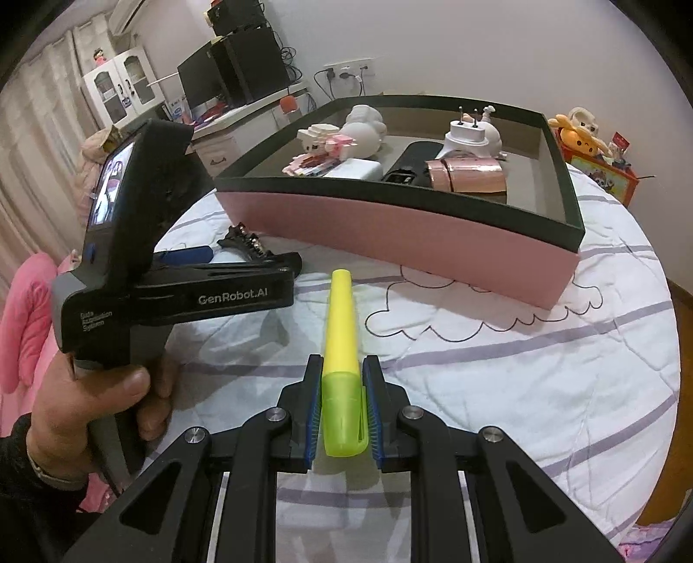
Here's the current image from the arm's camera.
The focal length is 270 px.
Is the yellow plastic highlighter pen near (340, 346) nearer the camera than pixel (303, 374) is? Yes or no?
yes
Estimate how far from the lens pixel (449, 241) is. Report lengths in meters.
Pixel (449, 241) sits about 0.135 meters away.
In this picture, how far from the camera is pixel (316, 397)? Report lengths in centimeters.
Maybe 9.0 centimeters.
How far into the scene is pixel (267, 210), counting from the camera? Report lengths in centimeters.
20.1 centimeters from the camera.
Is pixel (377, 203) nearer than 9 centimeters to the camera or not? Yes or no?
no
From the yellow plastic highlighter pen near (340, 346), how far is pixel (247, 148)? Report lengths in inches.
Just about 42.6 inches.
